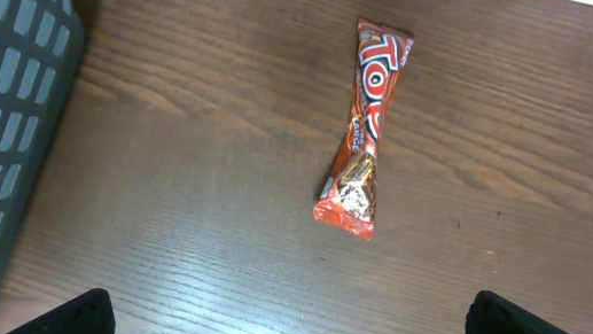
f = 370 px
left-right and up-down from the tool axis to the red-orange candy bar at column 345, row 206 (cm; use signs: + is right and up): (5, -8)
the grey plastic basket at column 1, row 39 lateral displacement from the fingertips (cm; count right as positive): -16
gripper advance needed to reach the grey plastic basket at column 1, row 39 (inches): 6
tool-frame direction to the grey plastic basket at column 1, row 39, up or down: up
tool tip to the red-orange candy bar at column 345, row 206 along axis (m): 0.19
